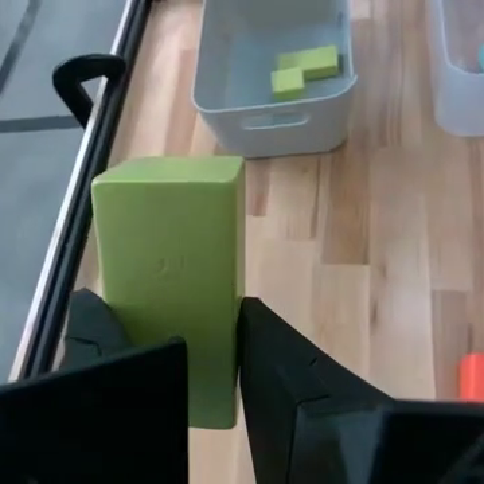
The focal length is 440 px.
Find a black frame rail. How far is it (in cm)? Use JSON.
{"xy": [112, 66], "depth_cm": 50.9}
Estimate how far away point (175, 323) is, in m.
0.092
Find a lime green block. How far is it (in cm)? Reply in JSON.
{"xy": [168, 200], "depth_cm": 8.3}
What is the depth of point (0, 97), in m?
2.110
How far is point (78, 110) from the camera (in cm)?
55.8
